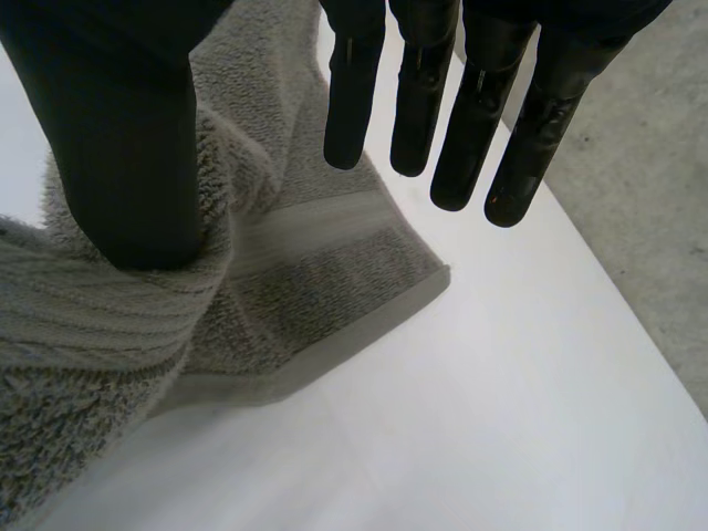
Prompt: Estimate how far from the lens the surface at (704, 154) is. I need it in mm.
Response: That's 525 millimetres.

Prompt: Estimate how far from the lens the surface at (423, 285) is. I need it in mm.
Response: That's 334 millimetres.

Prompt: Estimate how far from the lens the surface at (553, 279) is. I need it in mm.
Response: That's 500 millimetres.

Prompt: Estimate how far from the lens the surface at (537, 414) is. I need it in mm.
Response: That's 356 millimetres.

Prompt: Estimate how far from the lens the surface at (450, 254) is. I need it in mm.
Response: That's 388 millimetres.

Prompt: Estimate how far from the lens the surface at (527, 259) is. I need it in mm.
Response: That's 479 millimetres.

